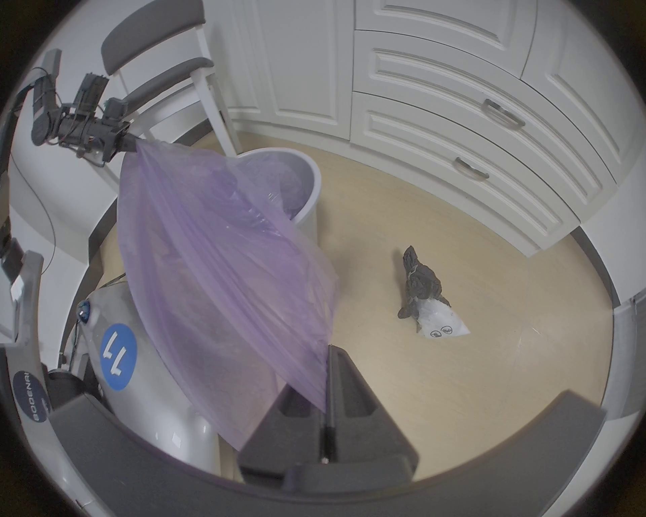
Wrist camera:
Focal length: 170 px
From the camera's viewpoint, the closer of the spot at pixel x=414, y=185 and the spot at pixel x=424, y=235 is the spot at pixel x=424, y=235.
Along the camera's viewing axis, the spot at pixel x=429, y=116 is 33.3 cm out.
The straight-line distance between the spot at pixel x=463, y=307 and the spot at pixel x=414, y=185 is 42.8 cm.
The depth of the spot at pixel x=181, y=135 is 73.7 cm.
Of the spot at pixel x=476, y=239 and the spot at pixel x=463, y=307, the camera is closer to the spot at pixel x=463, y=307.
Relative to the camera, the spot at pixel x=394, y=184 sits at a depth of 55.9 cm.
